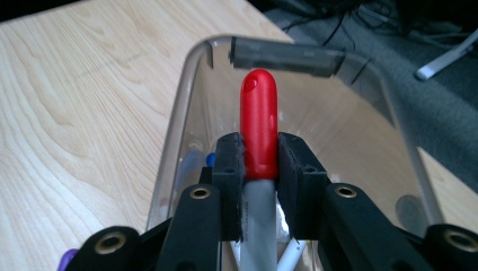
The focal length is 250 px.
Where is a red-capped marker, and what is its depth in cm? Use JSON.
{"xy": [259, 89], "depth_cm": 11.0}
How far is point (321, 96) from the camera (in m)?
0.241
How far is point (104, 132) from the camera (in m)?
0.288
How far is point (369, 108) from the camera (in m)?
0.204
